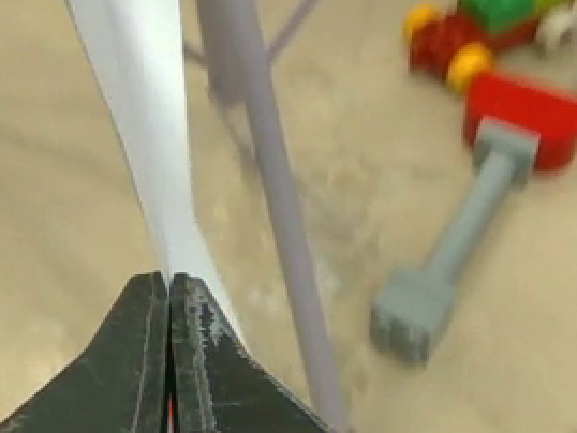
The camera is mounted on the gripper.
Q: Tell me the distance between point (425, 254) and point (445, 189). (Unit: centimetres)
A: 4.6
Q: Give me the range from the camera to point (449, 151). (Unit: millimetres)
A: 551
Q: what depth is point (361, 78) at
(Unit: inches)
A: 23.2
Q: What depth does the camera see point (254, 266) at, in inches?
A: 20.1
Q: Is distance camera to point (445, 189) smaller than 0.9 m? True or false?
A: True.
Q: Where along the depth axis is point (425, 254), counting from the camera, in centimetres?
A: 51.0
